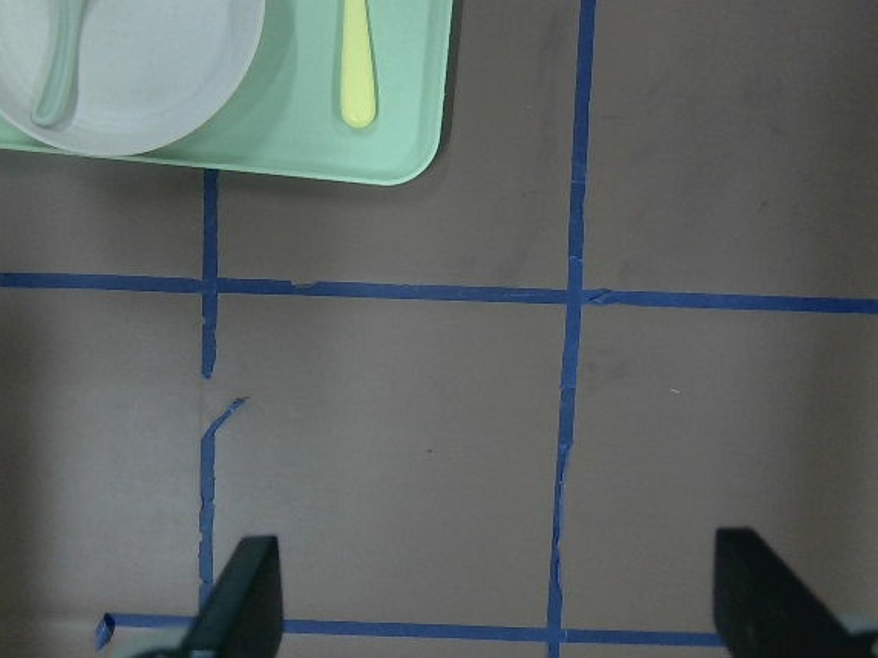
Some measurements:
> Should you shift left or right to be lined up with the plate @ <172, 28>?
Left
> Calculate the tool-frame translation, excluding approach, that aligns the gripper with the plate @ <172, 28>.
Left 18.6 cm, then up 19.5 cm
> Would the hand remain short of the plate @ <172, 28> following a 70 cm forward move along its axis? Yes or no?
No
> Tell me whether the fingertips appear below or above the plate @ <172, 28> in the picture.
Below
